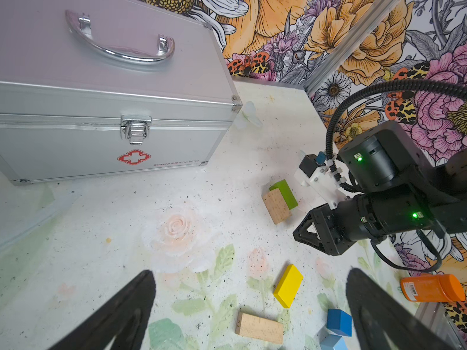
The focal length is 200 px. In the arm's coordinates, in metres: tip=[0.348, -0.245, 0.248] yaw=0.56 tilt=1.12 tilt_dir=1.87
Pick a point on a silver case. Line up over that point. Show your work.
Silver case: at (57, 94)
Where the gripper would land: (166, 303)
Gap right in the image ≈ -0.144 m
Gap up in the image ≈ 0.132 m
Image right, in the arm's axes = (cos(yaw), sin(yaw)) = (cos(0.56), sin(0.56)) = (0.847, 0.531)
Image up, in the arm's axes = (-sin(yaw), cos(yaw)) = (-0.531, 0.847)
Move = gap right × image right + gap up × image up = -0.144 × (0.847, 0.531) + 0.132 × (-0.531, 0.847) = (-0.192, 0.035) m
Goal = tip + move = (0.348, -0.245) + (-0.192, 0.035) = (0.156, -0.210) m
Distance to move = √((-0.192)² + 0.035²) = 0.195 m
Lined up already (within 0.02 m)? 0.195 ≥ 0.02, so no
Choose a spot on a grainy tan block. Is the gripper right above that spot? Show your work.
Grainy tan block: at (252, 326)
Where the gripper would land: (166, 303)
Gap right in the image ≈ 0.122 m
Gap up in the image ≈ -0.027 m
Image right, in the arm's axes = (cos(yaw), sin(yaw)) = (cos(0.56), sin(0.56)) = (0.847, 0.531)
Image up, in the arm's axes = (-sin(yaw), cos(yaw)) = (-0.531, 0.847)
Move = gap right × image right + gap up × image up = 0.122 × (0.847, 0.531) + (-0.027) × (-0.531, 0.847) = (0.118, 0.042) m
Goal = tip + move = (0.348, -0.245) + (0.118, 0.042) = (0.466, -0.203) m
Distance to move = √(0.118² + 0.042²) = 0.125 m
Lined up (within 0.02 m)? 0.125 ≥ 0.02, so no
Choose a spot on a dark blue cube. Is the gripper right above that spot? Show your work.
Dark blue cube: at (340, 321)
Where the gripper would land: (166, 303)
Gap right in the image ≈ 0.291 m
Gap up in the image ≈ -0.025 m
Image right, in the arm's axes = (cos(yaw), sin(yaw)) = (cos(0.56), sin(0.56)) = (0.847, 0.531)
Image up, in the arm's axes = (-sin(yaw), cos(yaw)) = (-0.531, 0.847)
Move = gap right × image right + gap up × image up = 0.291 × (0.847, 0.531) + (-0.025) × (-0.531, 0.847) = (0.260, 0.133) m
Goal = tip + move = (0.348, -0.245) + (0.260, 0.133) = (0.608, -0.112) m
Distance to move = √(0.260² + 0.133²) = 0.292 m
Lined up (within 0.02 m)? 0.292 ≥ 0.02, so no
